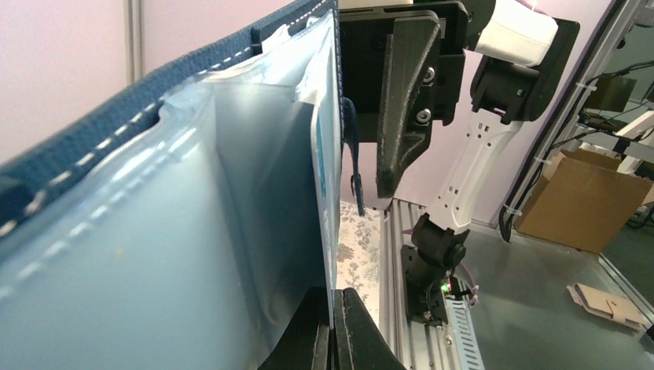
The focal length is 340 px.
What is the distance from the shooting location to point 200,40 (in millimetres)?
812

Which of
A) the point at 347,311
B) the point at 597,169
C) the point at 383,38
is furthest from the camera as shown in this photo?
the point at 597,169

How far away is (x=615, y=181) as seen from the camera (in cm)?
81.2

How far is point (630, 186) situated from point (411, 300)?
654 mm

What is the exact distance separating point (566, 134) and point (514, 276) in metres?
0.35

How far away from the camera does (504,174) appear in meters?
0.85

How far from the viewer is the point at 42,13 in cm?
59.1

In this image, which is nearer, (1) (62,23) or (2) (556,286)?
(1) (62,23)

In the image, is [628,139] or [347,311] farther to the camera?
[628,139]

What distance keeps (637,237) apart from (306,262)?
3.60 m

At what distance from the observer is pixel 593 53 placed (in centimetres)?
69.6

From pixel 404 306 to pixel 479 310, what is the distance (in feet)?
0.49

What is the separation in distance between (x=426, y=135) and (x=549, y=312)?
0.68 m

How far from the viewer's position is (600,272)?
82.9 centimetres

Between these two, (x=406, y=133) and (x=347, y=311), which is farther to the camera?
(x=406, y=133)

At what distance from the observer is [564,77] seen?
741 millimetres

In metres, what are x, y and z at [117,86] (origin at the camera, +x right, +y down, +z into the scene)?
(-0.509, -0.241, 0.819)

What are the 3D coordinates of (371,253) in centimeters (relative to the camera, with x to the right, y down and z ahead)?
(9.1, 14.1, 70.2)

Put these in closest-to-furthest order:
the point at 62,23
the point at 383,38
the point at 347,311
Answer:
the point at 347,311, the point at 383,38, the point at 62,23

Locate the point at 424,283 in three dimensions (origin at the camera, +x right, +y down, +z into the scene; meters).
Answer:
(0.178, 0.179, 0.618)

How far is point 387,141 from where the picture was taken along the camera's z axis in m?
0.12

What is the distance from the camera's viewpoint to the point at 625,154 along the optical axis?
0.75 metres

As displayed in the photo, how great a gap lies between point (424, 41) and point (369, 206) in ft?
2.61
